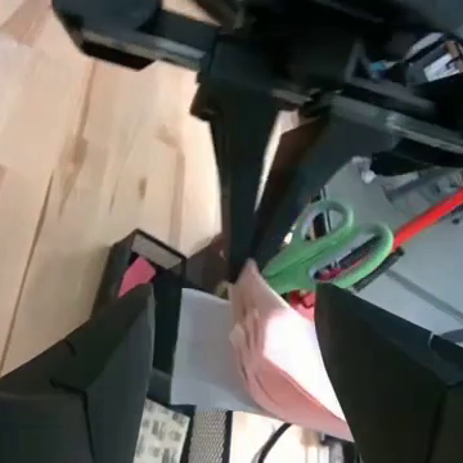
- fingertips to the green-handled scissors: 21.0 cm
